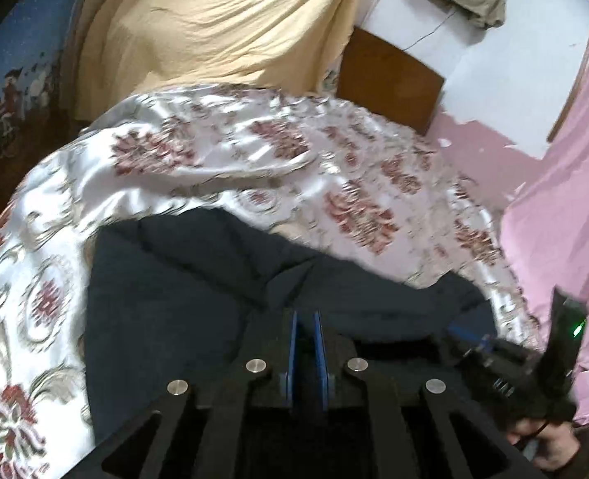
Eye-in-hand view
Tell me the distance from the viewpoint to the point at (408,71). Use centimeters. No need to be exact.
119
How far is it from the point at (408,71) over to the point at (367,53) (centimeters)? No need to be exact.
28
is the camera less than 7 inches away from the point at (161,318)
yes
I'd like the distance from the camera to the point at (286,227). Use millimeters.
322
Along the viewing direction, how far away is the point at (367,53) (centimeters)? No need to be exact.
112
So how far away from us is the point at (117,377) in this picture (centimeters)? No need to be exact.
11
